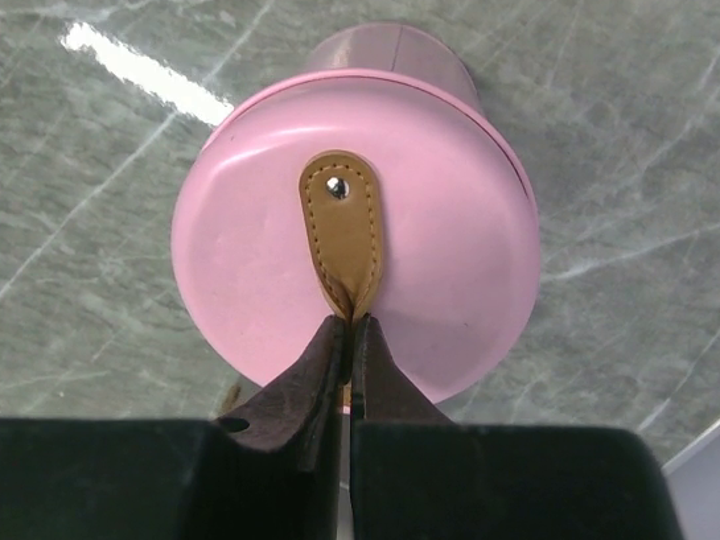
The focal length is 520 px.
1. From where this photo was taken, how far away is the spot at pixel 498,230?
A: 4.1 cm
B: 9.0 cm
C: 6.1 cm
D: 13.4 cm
D
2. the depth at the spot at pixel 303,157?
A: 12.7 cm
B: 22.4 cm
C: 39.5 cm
A
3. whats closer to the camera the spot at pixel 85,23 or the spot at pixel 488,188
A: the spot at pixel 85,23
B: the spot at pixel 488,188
B
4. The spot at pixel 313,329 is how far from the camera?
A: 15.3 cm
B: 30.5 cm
A
